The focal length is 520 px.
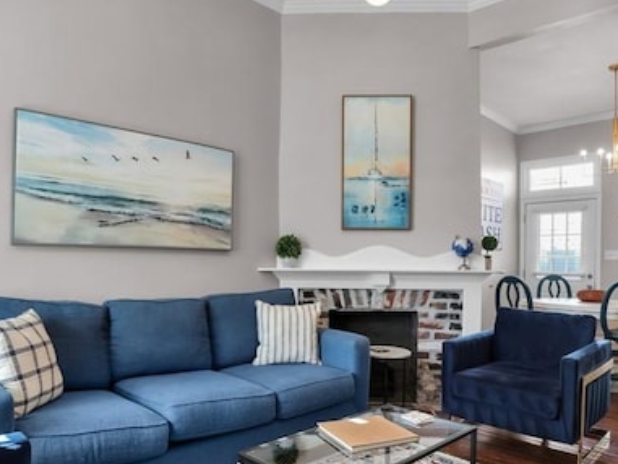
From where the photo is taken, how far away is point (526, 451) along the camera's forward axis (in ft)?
9.77

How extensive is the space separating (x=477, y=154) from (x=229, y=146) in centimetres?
188

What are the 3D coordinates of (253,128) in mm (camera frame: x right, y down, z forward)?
(-410, -748, 3847)

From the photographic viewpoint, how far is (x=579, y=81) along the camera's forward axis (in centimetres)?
549

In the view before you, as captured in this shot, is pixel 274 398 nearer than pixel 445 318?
Yes

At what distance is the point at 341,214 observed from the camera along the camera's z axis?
4.01 m

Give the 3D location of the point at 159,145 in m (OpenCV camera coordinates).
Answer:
(-0.93, -0.53, 3.23)

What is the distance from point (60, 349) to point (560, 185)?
20.8ft

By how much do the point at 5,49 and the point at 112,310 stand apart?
4.70 feet

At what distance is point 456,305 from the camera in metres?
3.94

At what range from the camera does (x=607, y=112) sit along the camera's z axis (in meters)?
6.40

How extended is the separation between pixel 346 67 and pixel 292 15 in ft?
1.89

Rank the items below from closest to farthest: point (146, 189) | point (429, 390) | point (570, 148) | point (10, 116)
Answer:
point (10, 116) < point (146, 189) < point (429, 390) < point (570, 148)

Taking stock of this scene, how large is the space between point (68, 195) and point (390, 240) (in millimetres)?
2309

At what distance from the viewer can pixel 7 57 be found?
8.65 feet

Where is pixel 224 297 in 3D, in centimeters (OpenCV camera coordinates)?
(-54, 42, 322)

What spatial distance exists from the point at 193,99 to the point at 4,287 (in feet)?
5.49

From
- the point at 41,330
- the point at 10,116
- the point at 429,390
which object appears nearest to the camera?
the point at 41,330

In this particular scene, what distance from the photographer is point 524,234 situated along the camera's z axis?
23.0 ft

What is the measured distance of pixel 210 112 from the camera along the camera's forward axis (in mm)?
3564

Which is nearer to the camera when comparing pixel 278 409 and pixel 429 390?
pixel 278 409

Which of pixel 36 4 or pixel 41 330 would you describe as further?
pixel 36 4

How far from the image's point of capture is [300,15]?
409 cm
